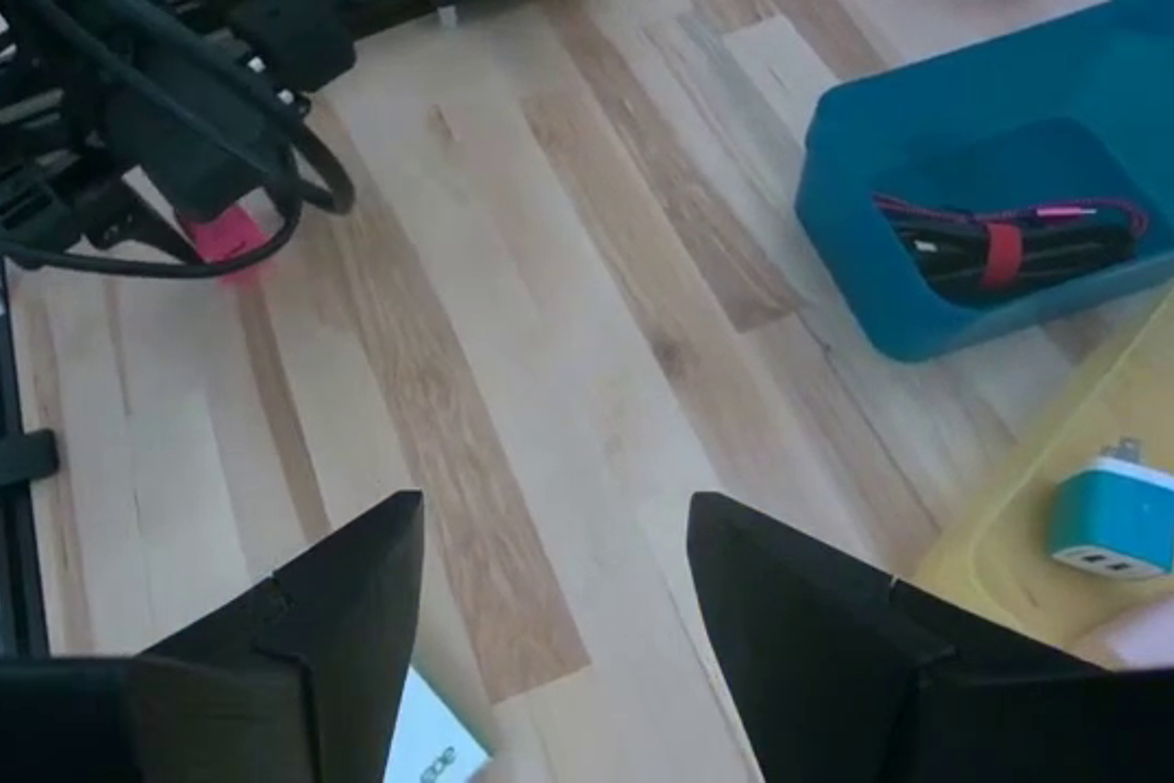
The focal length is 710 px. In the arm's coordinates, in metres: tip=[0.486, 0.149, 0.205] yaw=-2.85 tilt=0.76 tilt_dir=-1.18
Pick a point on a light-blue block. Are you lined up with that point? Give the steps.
Light-blue block: pixel (1114, 523)
Spot straight below the gripper: (564, 630)
Error right in the image: about 0.214 m
Error up in the image: about 0.035 m
Image right, in the arm's axes = (cos(yaw), sin(yaw)) = (cos(-2.85), sin(-2.85)) = (-0.958, -0.287)
Image up, in the arm's axes = (-sin(yaw), cos(yaw)) = (0.287, -0.958)
Move = error right * image right + error up * image up = 0.214 * (-0.958, -0.287) + 0.035 * (0.287, -0.958) = (-0.195, -0.095) m
New position = tip + move = (0.486, 0.149) + (-0.195, -0.095) = (0.291, 0.054) m
Distance to move = sqrt((-0.195)^2 + (-0.095)^2) = 0.217 m
Lined up (within 0.02 m)? 0.217 >= 0.02, so no
